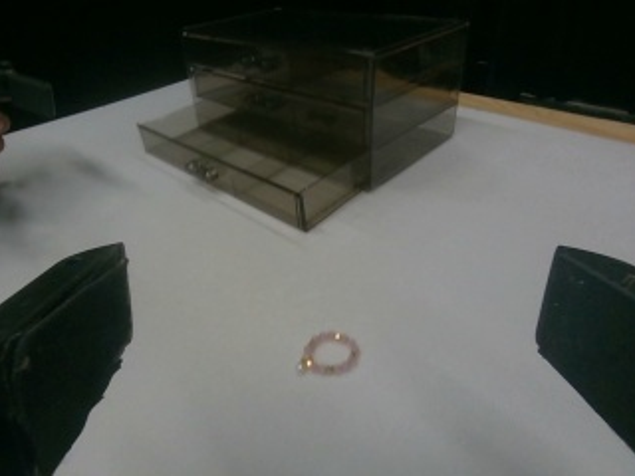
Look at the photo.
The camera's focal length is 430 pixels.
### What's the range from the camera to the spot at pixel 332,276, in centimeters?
Roughly 27.0 cm.

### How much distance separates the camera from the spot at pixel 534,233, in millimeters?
It's 297 mm away.

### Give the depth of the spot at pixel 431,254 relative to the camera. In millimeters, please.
283 mm.

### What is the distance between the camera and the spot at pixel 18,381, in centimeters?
About 5.4 cm from the camera.

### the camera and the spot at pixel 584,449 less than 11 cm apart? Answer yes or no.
no

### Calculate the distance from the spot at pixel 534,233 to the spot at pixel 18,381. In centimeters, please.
I get 30.5 cm.

